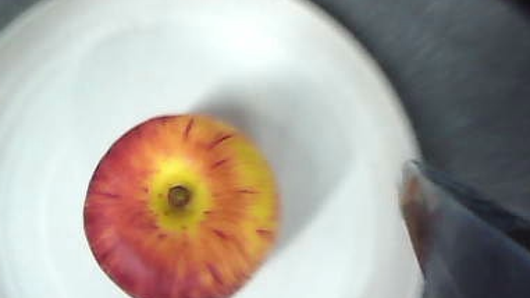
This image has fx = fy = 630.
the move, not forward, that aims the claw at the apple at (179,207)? 0.3 cm to the left, 4.7 cm down
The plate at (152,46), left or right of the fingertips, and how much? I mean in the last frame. 1.6 cm to the left
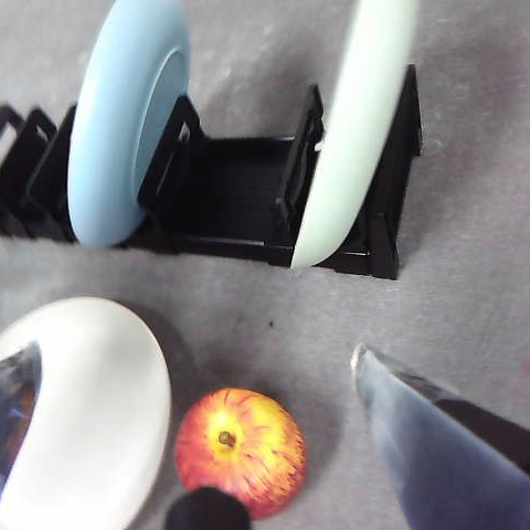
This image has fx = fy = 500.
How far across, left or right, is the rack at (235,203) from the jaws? 3.1 cm to the right
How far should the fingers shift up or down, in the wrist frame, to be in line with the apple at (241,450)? 11.6 cm down
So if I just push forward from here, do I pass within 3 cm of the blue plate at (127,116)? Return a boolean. False
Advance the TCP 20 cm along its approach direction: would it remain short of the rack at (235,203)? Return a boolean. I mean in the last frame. True
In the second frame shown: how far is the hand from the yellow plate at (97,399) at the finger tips 27.4 cm
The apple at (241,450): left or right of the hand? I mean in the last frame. Right
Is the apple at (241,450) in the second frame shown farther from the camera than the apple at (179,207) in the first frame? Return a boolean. True
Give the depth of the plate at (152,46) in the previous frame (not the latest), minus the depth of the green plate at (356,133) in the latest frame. 5.9 cm
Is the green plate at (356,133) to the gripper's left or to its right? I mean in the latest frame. Right
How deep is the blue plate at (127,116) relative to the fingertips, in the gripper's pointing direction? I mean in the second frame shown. 18.9 cm
